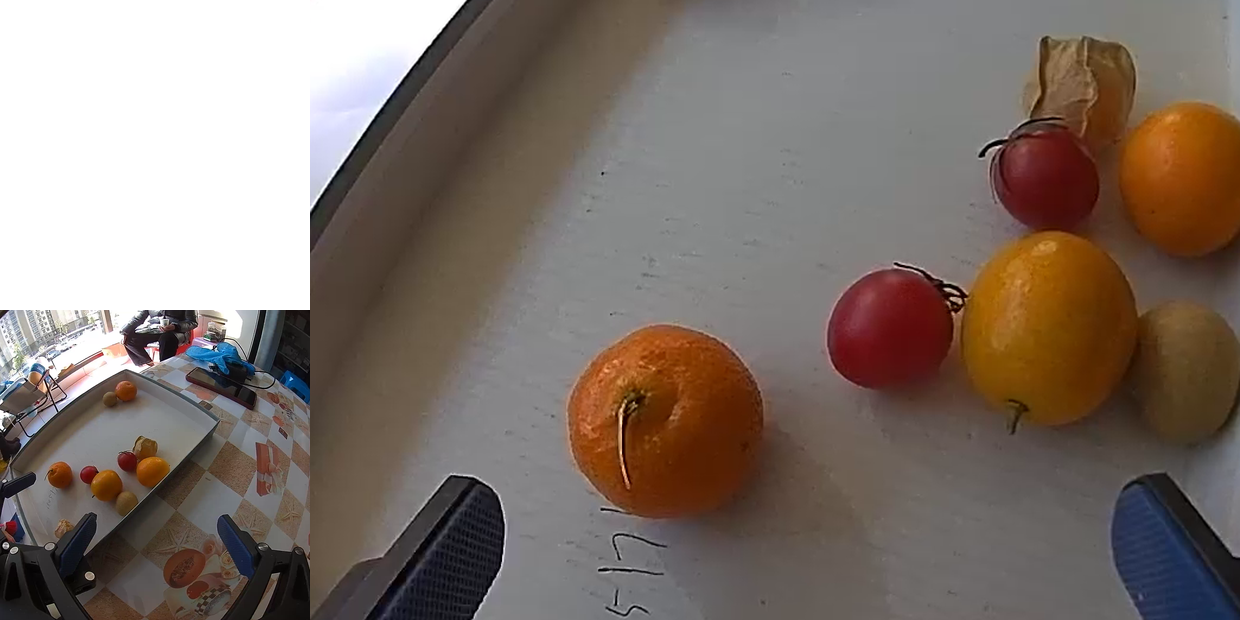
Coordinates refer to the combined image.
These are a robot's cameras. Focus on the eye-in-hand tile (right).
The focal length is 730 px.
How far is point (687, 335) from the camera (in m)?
0.128
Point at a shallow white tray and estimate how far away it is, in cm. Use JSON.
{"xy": [373, 226], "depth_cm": 16.2}
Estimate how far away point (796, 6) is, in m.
0.203
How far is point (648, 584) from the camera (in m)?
0.131
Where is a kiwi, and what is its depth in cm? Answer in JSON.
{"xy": [1187, 371], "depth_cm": 12.3}
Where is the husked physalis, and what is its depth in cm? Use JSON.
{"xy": [1081, 85], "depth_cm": 15.3}
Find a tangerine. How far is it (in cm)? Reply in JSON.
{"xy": [667, 422], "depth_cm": 11.6}
